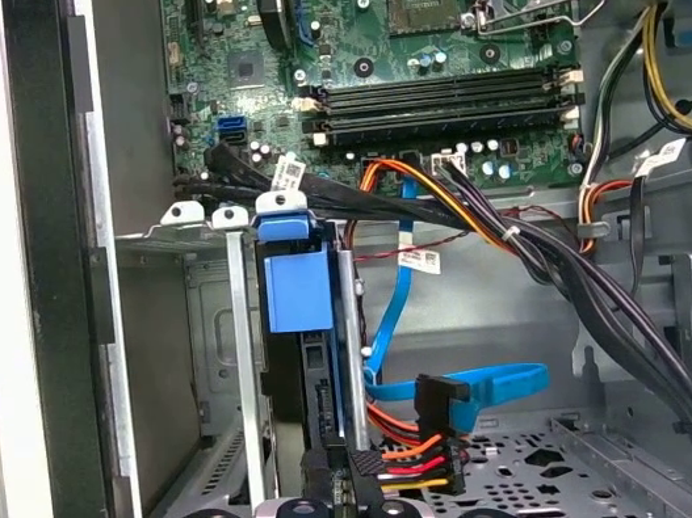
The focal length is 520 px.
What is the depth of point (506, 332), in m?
0.328
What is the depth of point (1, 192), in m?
0.351
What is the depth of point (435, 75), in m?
0.311
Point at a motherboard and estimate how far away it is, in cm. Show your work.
Location: (332, 62)
Endpoints: (168, 71), (578, 71)
Apparent size = 578 - 168 = 410 px
Real size ≈ 23.9 cm
Depth = focal length · real size / apparent size = 520 · 23.9 / 410 = 30.3 cm
